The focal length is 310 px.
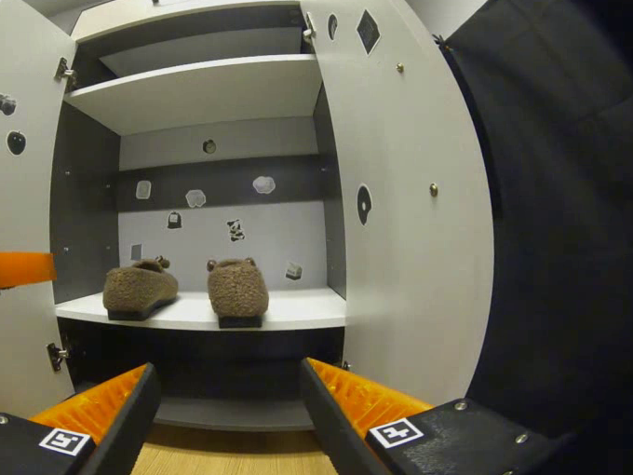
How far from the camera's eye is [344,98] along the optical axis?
0.328 meters

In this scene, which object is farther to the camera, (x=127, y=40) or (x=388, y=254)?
(x=127, y=40)

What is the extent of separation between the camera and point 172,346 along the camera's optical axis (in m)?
0.615

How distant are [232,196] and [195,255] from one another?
177 mm

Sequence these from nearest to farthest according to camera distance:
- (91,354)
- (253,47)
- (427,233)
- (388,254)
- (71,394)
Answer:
(427,233)
(388,254)
(71,394)
(91,354)
(253,47)

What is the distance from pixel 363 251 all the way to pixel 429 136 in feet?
0.593

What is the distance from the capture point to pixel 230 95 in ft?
1.653

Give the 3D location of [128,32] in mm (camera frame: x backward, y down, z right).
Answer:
(-372, -481, -332)

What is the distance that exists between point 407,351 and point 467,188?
14.7 centimetres

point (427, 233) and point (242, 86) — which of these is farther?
point (242, 86)

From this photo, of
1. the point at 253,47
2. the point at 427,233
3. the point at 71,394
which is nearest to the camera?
the point at 427,233

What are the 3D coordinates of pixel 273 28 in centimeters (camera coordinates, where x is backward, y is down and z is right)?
(-47.8, -49.3, -4.7)

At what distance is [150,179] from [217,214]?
19.6 cm

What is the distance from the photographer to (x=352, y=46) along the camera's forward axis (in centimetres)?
25.5

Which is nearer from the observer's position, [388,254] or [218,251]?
[388,254]

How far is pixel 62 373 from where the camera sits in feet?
1.052

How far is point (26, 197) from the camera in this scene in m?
0.272

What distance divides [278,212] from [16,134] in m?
0.556

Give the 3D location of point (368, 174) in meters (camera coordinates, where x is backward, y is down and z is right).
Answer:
(-0.298, -0.071, 0.056)

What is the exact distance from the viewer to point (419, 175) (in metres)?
0.200

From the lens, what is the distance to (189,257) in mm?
635

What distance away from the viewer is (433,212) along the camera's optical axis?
0.618 ft

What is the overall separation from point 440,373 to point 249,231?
562 millimetres
